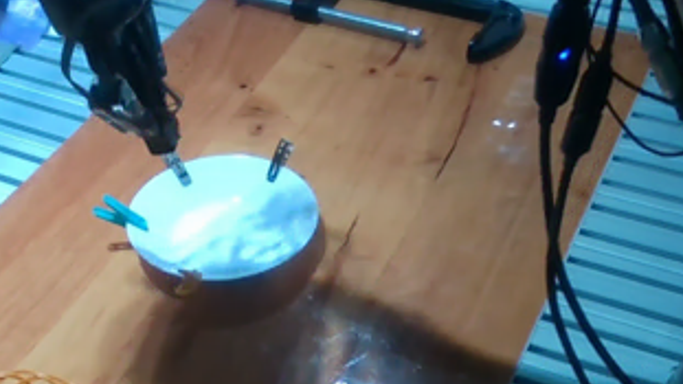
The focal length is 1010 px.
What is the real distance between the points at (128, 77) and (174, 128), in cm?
8.2
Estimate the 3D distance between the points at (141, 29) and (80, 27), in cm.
6.1
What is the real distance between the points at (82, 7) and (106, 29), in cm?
2.3
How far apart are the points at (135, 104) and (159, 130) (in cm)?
5.4
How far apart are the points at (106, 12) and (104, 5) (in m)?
0.005
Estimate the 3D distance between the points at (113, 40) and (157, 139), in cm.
9.8
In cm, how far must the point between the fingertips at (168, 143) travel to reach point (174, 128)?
1.4
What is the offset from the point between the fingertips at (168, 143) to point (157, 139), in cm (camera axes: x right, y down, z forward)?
-0.6, 0.2, -2.6
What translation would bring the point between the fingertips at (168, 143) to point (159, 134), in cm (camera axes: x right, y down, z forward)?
-0.3, -0.1, -3.0
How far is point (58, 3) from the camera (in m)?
0.707
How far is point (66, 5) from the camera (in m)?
0.706
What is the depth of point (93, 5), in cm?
70.6
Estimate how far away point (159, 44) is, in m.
0.811
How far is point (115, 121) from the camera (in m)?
0.770
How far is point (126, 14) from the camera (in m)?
0.720
